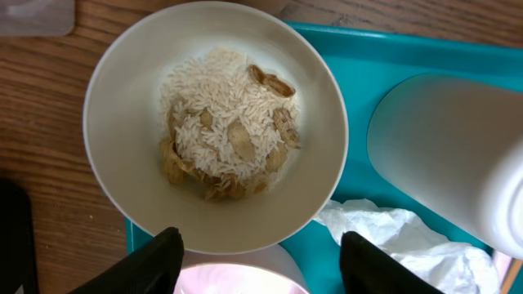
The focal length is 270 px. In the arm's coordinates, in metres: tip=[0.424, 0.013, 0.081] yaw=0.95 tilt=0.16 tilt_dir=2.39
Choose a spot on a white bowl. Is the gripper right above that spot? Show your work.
White bowl: pixel (237, 227)
Where the gripper would land: (258, 171)
Gap right in the picture ≈ -0.012 m
Gap up in the picture ≈ -0.027 m
Picture right, in the arm's axes = (cos(yaw), sin(yaw)) = (cos(0.95), sin(0.95)) = (0.582, 0.813)
Picture up, in the arm's axes = (-sin(yaw), cos(yaw)) = (-0.813, 0.582)
Move = gap right * picture right + gap up * picture up = -0.012 * (0.582, 0.813) + (-0.027) * (-0.813, 0.582) = (0.015, -0.025) m
New position = tip + move = (0.424, 0.013) + (0.015, -0.025) = (0.439, -0.012) m
Distance to move = sqrt(0.015^2 + (-0.025)^2) = 0.029 m
Lined up (within 0.02 m)? 0.029 >= 0.02, so no
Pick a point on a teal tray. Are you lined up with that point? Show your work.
Teal tray: pixel (373, 58)
Where the gripper would land: (258, 171)
Gap right in the picture ≈ 0.066 m
Gap up in the picture ≈ 0.066 m
Picture right, in the arm's axes = (cos(yaw), sin(yaw)) = (cos(0.95), sin(0.95)) = (0.582, 0.813)
Picture up, in the arm's axes = (-sin(yaw), cos(yaw)) = (-0.813, 0.582)
Move = gap right * picture right + gap up * picture up = 0.066 * (0.582, 0.813) + 0.066 * (-0.813, 0.582) = (-0.015, 0.092) m
New position = tip + move = (0.424, 0.013) + (-0.015, 0.092) = (0.409, 0.105) m
Distance to move = sqrt((-0.015)^2 + 0.092^2) = 0.093 m
Lined up (within 0.02 m)? 0.093 >= 0.02, so no
